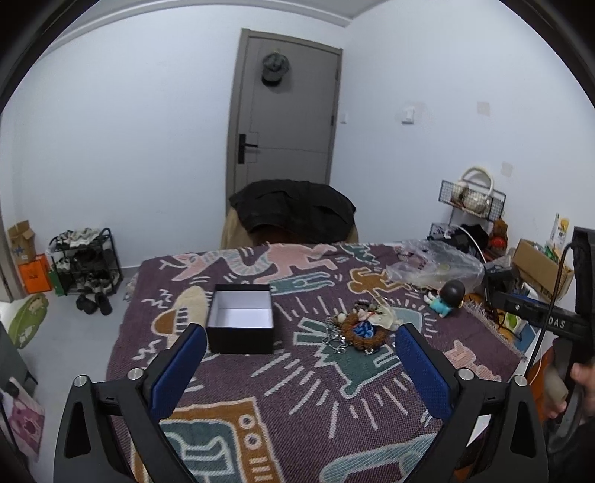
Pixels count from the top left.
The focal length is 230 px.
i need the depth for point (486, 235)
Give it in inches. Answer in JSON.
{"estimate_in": 26.4}
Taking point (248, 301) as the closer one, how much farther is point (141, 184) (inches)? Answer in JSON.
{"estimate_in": 37.0}
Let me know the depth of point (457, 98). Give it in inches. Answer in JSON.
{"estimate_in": 26.9}
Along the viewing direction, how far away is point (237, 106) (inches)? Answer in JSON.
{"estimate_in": 54.1}
